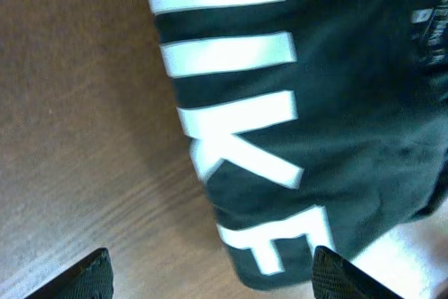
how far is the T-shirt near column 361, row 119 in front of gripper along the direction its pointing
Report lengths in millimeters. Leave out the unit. 122
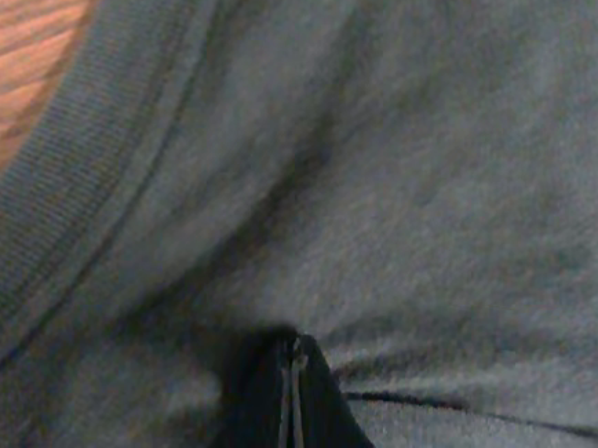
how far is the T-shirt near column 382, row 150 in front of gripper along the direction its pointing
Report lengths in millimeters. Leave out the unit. 34
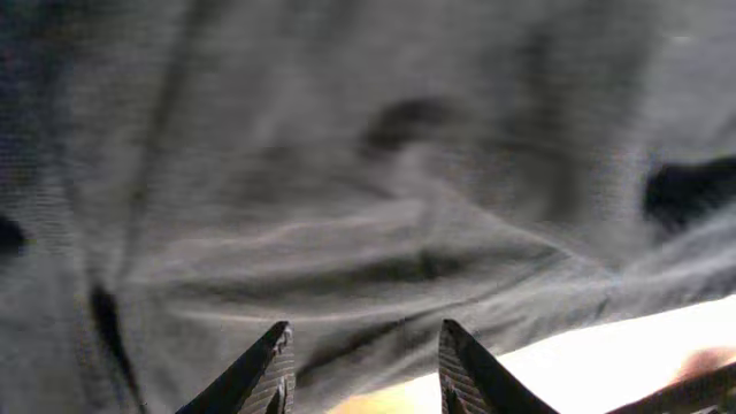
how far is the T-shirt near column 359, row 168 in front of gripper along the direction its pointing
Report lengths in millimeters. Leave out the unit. 39
